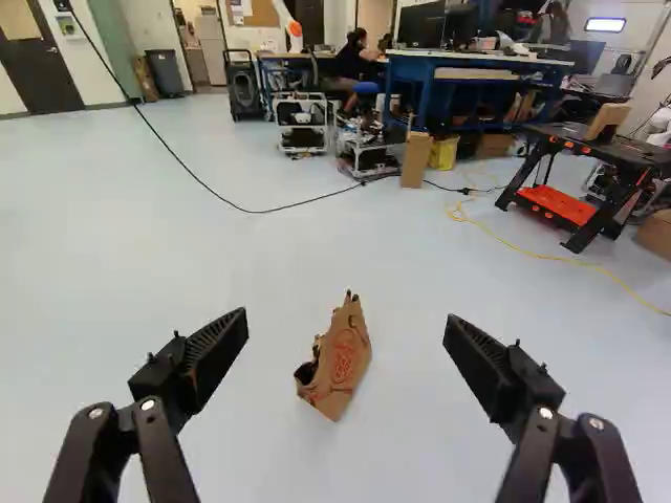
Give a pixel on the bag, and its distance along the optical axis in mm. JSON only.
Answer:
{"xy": [338, 358], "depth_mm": 818}

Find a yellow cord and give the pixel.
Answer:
(524,249)

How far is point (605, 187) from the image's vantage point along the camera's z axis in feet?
6.787

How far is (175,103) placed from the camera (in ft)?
17.848

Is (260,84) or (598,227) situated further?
(260,84)

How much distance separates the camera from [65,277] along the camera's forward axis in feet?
4.531

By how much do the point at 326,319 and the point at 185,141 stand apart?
137.08 inches

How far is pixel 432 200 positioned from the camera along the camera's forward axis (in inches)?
83.41

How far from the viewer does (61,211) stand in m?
1.922

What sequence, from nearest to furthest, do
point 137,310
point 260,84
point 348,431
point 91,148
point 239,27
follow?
point 348,431 < point 137,310 < point 91,148 < point 260,84 < point 239,27

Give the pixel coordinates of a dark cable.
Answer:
(245,211)

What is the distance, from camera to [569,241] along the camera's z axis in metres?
1.624

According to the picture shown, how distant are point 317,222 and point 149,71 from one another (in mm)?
6374

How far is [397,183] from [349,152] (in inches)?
24.08

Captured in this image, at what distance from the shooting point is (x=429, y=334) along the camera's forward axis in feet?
3.723

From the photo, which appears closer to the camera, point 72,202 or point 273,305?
point 273,305

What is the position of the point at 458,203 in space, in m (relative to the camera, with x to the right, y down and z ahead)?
(0.947, -0.492, 2.082)

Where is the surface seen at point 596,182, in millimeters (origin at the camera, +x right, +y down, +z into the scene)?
(2192, -698, 2127)

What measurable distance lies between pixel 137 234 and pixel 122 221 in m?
0.269

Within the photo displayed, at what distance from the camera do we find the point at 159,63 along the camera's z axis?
16.749 ft
